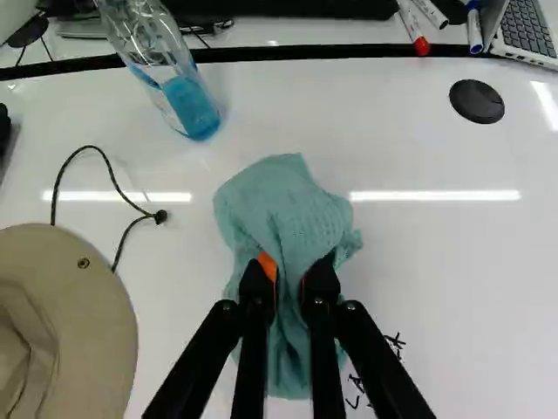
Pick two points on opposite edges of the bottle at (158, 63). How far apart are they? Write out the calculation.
Real size: about 6.2 cm
Edge pixels: (137, 78), (187, 45)
Apparent size = sqrt((187 - 137)^2 + (78 - 45)^2) = 60 px
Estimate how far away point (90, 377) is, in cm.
22.2
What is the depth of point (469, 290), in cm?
25.2
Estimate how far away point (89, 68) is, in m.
0.356
